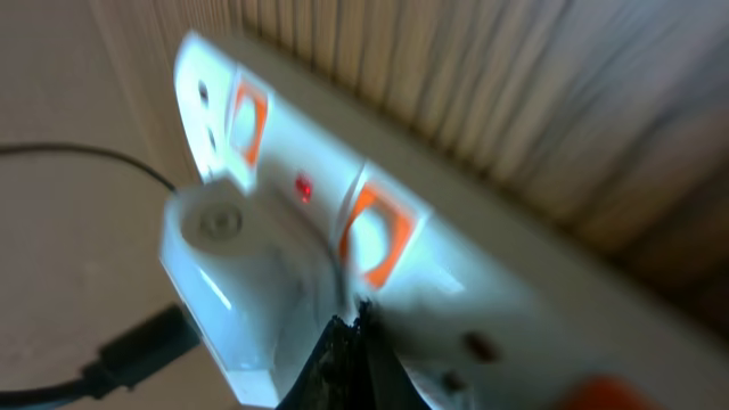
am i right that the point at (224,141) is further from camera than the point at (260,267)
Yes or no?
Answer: yes
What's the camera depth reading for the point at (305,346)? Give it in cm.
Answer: 9.0cm
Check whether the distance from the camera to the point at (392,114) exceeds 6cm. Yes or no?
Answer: yes
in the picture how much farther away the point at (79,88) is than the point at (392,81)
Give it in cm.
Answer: 25.0cm
